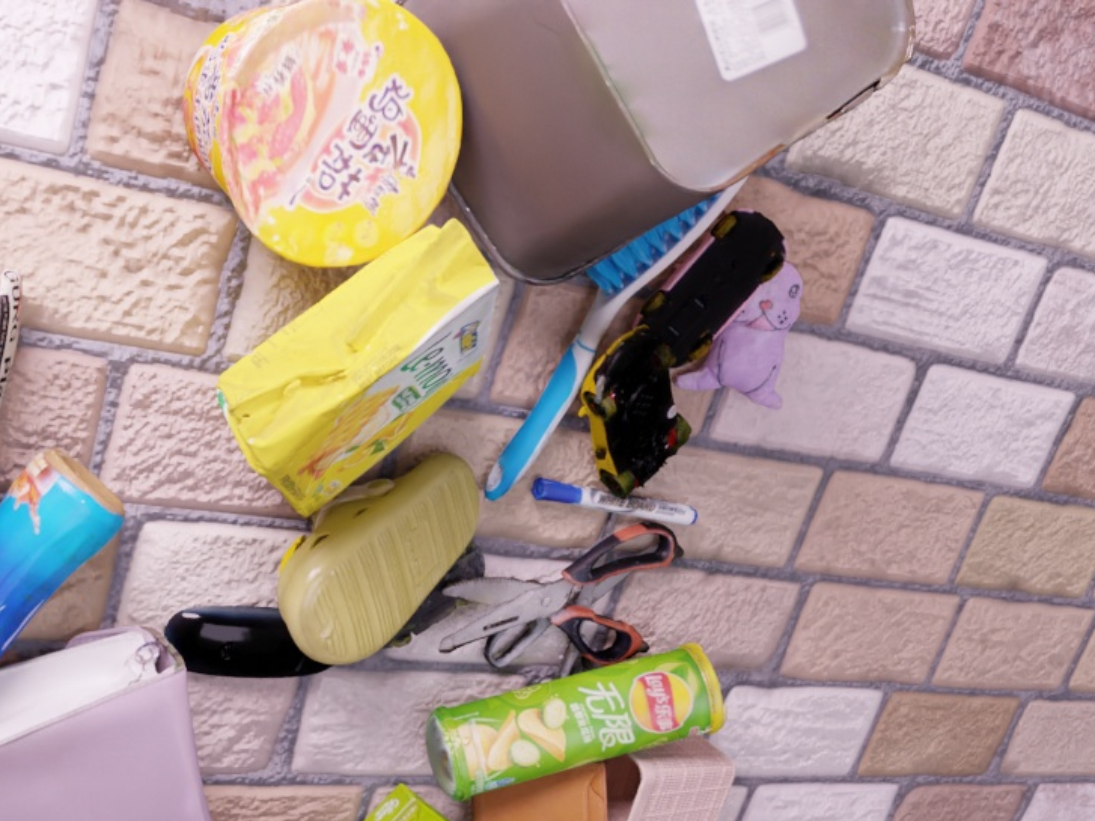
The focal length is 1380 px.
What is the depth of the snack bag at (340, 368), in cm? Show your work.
Opposite edges: (246, 460), (494, 272)
Real span across the line of sight ≈ 17.7 cm
Span in pixels = sqrt((494 - 246)^2 + (460 - 272)^2) = 311 px
Depth = focal length * real span / span in pixels = 1380 * 17.7 / 311 = 78.5 cm
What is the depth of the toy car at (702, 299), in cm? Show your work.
Opposite edges: (771, 220), (659, 343)
Real span across the line of sight ≈ 11.5 cm
Span in pixels = sqrt((771 - 659)^2 + (343 - 220)^2) = 166 px
Depth = focal length * real span / span in pixels = 1380 * 11.5 / 166 = 95.6 cm
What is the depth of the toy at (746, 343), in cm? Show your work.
Opposite edges: (785, 262), (754, 402)
Real span across the line of sight ≈ 10.4 cm
Span in pixels = sqrt((785 - 754)^2 + (402 - 262)^2) = 143 px
Depth = focal length * real span / span in pixels = 1380 * 10.4 / 143 = 100.4 cm
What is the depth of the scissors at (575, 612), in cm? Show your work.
Opposite edges: (506, 667), (664, 526)
Real span across the line of sight ≈ 16.3 cm
Span in pixels = sqrt((664 - 506)^2 + (667 - 526)^2) = 212 px
Depth = focal length * real span / span in pixels = 1380 * 16.3 / 212 = 106.1 cm
